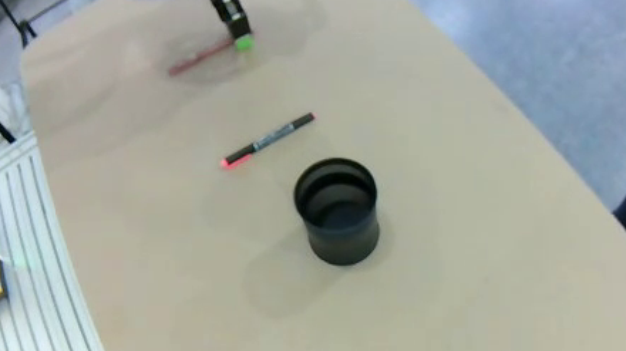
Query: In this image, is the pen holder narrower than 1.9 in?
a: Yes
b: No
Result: b
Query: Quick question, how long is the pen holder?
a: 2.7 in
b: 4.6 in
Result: b
